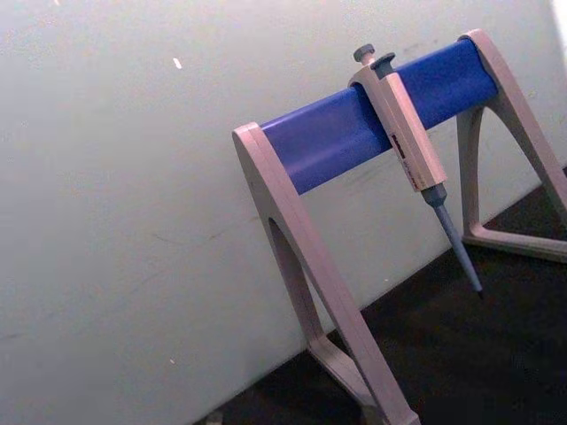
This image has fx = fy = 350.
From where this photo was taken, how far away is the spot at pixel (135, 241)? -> 0.348 m
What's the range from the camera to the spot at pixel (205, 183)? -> 0.360 m
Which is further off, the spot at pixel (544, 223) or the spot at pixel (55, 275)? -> The spot at pixel (544, 223)
